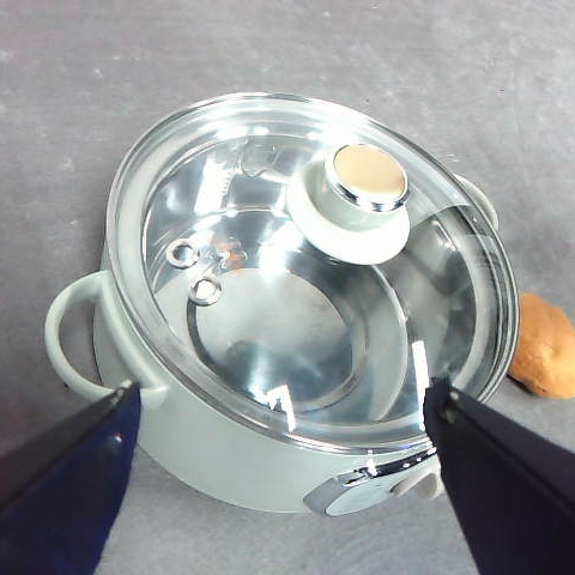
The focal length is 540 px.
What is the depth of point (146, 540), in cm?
33.0
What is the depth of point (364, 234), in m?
0.28
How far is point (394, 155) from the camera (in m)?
0.38
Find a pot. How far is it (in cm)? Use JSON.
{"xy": [213, 455], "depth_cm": 27.5}
